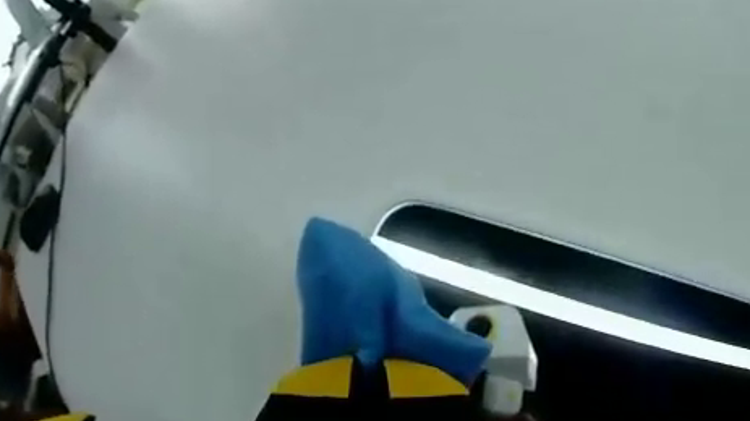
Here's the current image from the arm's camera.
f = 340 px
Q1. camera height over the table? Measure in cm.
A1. 14.6 cm.

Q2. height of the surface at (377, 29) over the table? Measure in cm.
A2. 0.0 cm.

